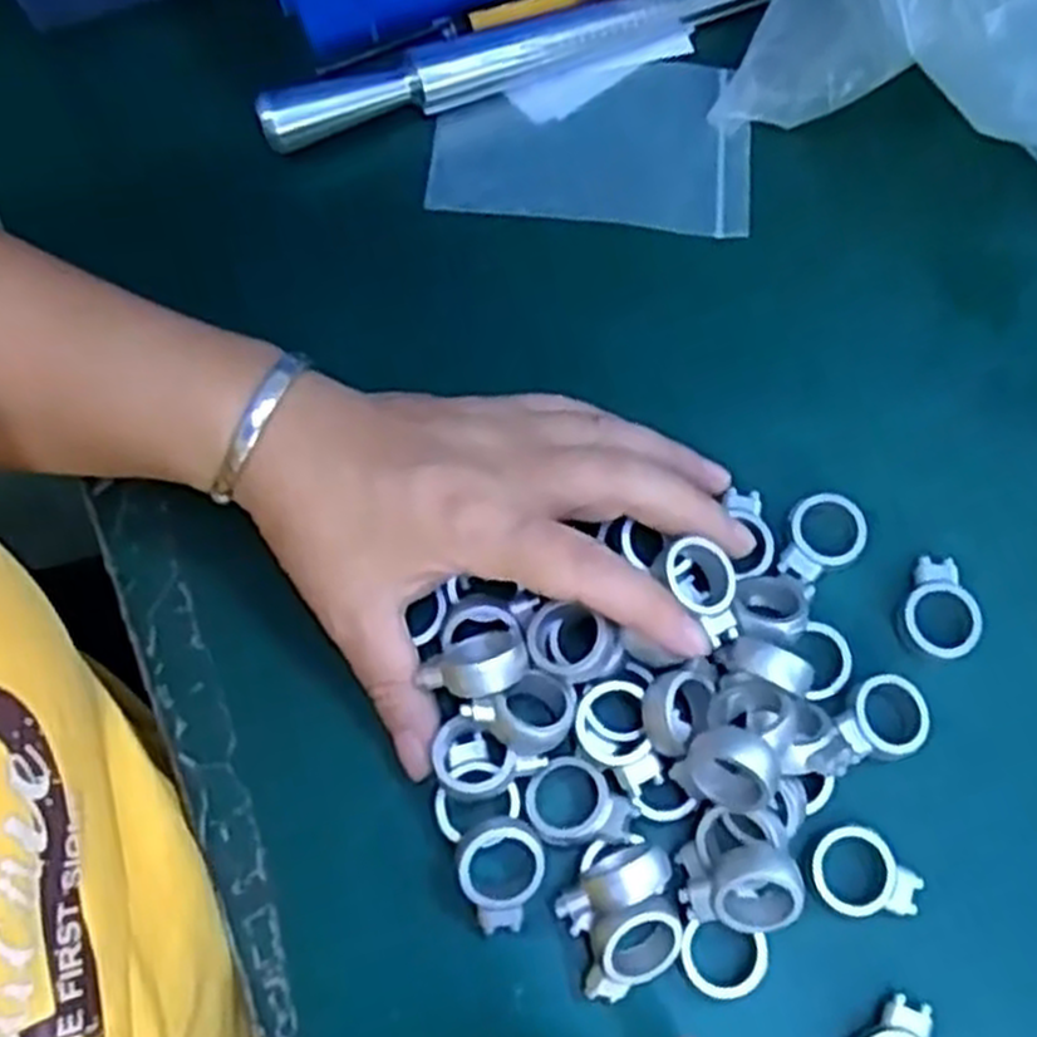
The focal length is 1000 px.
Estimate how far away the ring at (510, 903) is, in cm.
29.9
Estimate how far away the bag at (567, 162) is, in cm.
39.9
